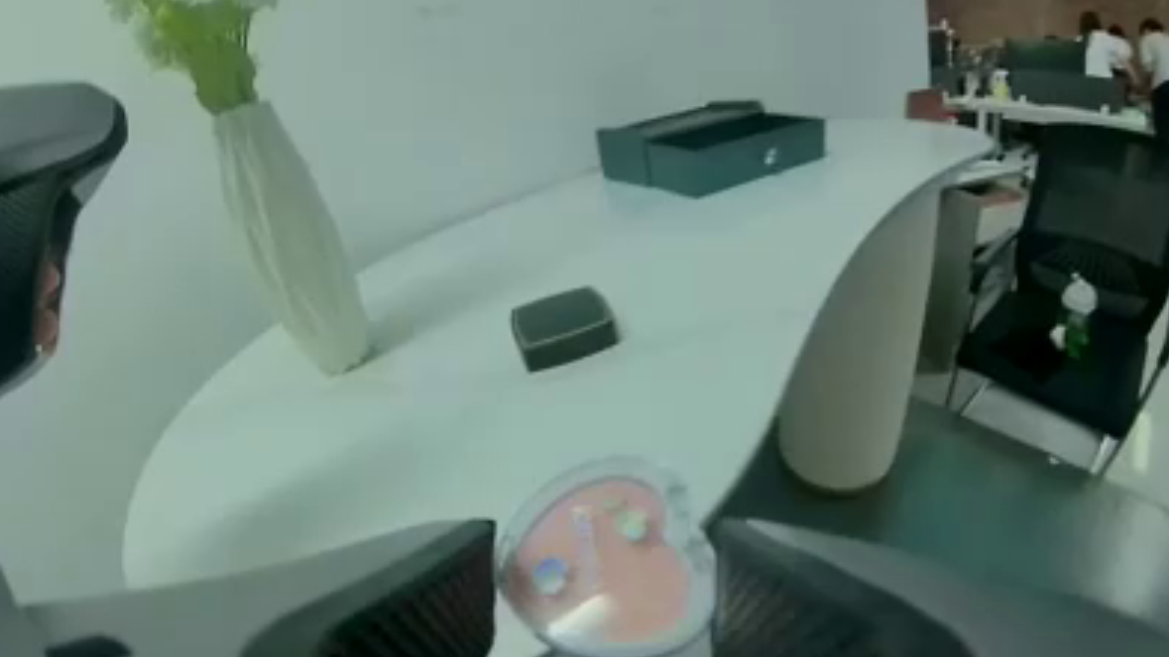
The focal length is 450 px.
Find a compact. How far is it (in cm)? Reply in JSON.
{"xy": [566, 331], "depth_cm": 28.1}
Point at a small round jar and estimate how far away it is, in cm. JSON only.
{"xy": [599, 599], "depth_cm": 10.3}
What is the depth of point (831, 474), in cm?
89.5
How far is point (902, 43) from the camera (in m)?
1.336
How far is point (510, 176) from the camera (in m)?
0.718
